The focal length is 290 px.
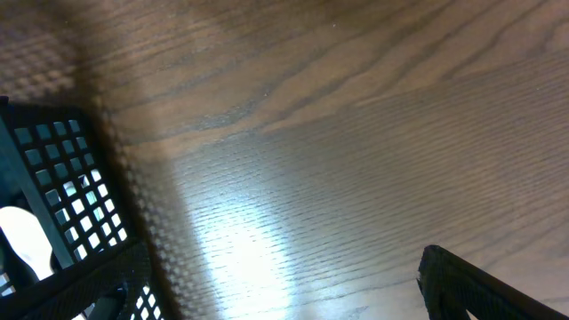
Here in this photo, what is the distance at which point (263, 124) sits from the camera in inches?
8.81

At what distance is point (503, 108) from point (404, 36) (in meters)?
0.098

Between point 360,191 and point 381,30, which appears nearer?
point 381,30

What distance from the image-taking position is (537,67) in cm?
21.5

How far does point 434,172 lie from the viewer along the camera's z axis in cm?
23.4

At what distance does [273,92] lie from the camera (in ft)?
0.716

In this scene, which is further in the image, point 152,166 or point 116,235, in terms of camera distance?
point 152,166

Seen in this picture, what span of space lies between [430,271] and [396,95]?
16.1cm

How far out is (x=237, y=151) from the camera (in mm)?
229

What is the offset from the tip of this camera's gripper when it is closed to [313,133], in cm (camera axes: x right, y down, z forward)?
(2.5, -5.4, 13.1)

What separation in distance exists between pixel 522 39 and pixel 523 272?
20.0 cm

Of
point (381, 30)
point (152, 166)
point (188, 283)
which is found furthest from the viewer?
point (188, 283)

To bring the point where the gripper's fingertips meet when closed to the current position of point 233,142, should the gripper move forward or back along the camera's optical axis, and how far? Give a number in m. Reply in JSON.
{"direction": "forward", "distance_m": 0.132}

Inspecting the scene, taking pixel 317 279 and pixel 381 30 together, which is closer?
pixel 381 30

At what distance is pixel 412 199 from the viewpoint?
0.240m

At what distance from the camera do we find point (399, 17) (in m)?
0.206

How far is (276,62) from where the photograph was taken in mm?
213

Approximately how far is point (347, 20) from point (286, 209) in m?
0.152

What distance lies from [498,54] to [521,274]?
19.6cm

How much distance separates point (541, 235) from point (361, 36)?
0.765 feet

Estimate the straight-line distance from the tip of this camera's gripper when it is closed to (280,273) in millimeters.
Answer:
174

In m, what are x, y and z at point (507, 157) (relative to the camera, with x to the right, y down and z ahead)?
(0.183, -0.001, 0.232)

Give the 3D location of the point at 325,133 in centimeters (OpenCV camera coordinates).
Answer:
(3.4, -2.0, 22.6)

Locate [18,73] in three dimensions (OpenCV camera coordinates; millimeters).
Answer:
(-196, -64, 213)

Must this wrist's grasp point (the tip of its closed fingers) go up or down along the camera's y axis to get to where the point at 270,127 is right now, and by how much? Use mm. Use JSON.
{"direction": "up", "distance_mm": 59}

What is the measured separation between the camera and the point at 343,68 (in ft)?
0.703

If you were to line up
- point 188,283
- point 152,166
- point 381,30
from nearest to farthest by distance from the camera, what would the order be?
point 381,30 < point 152,166 < point 188,283
